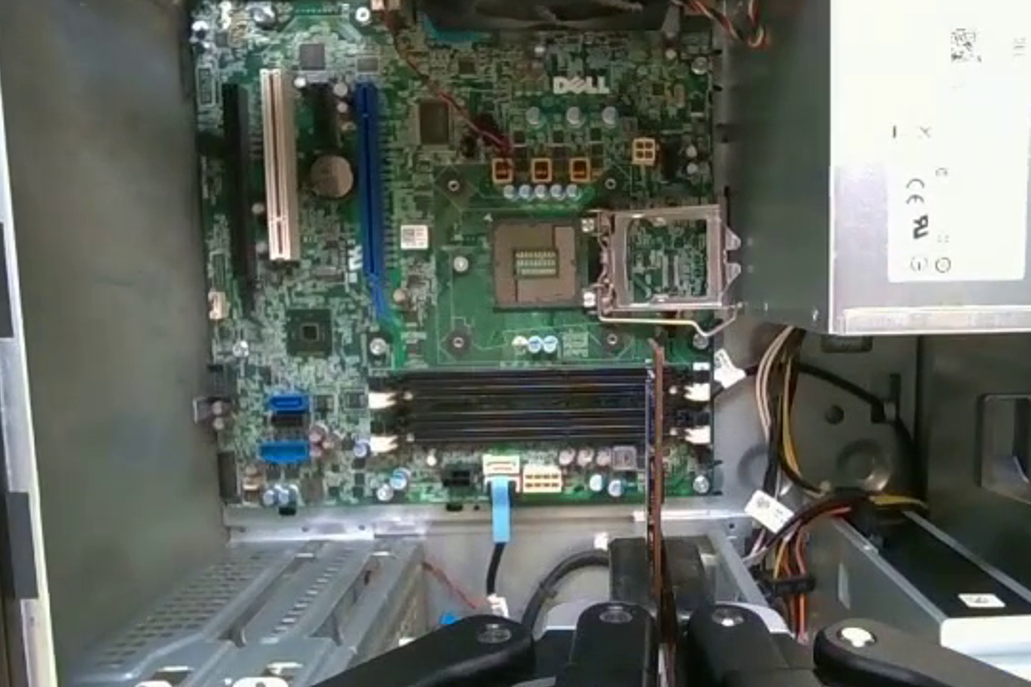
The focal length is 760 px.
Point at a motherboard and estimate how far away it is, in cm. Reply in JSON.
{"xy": [461, 226], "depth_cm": 36.4}
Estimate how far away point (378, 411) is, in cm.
36.2
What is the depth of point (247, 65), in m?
0.352
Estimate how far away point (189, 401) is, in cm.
34.9
